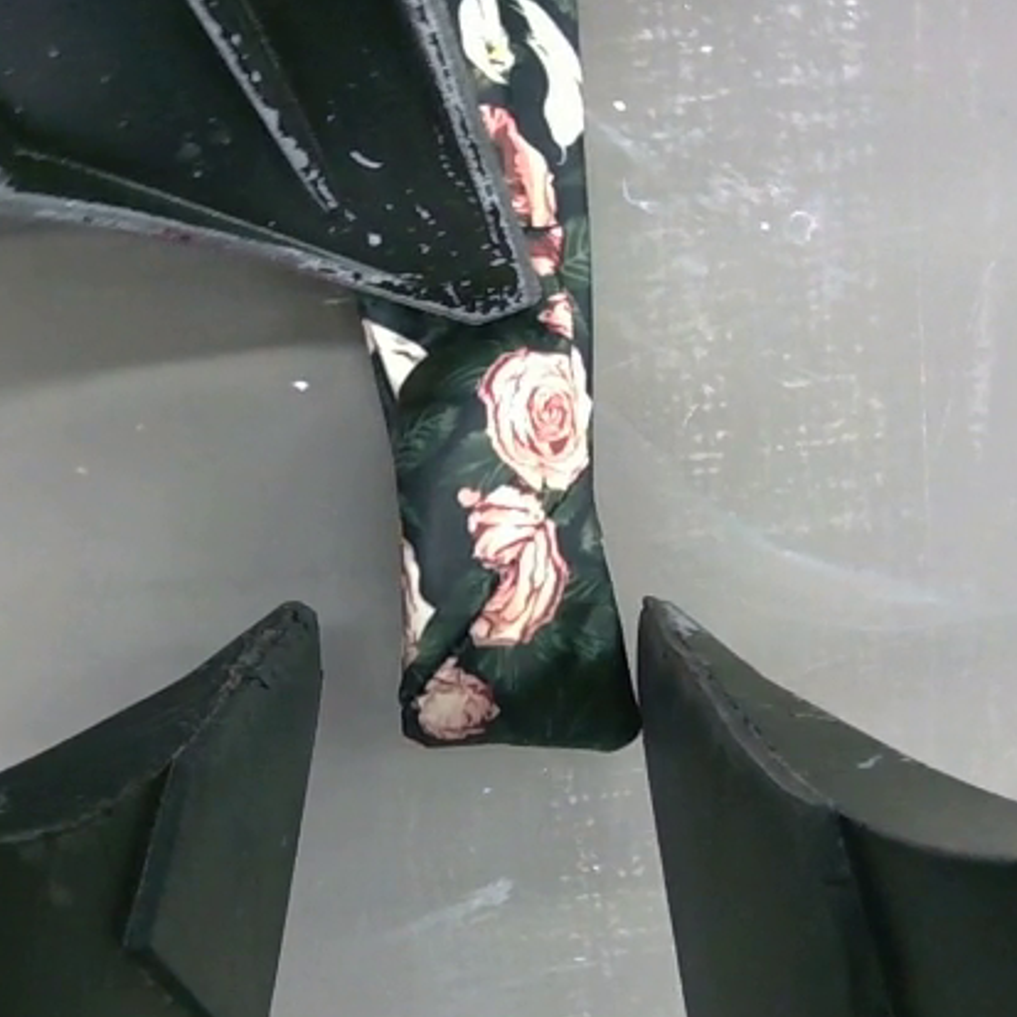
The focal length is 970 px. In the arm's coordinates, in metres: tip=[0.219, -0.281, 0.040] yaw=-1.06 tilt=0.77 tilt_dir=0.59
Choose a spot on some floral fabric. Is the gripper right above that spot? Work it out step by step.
Floral fabric: at (513, 643)
Spot straight below the gripper: (474, 627)
Offset right in the picture ≈ 0.006 m
Offset up in the picture ≈ 0.001 m
Picture right, in the arm's axes = (cos(yaw), sin(yaw)) = (cos(-1.06), sin(-1.06)) = (0.489, -0.872)
Picture up, in the arm's axes = (-sin(yaw), cos(yaw)) = (0.872, 0.489)
Move = offset right × picture right + offset up × picture up = 0.006 × (0.489, -0.872) + 0.001 × (0.872, 0.489) = (0.004, -0.005) m
Goal = tip + move = (0.219, -0.281) + (0.004, -0.005) = (0.223, -0.286) m
Length of the move = √(0.004² + (-0.005)²) = 0.006 m
Lined up (within 0.02 m)? 0.006 < 0.02, so yes
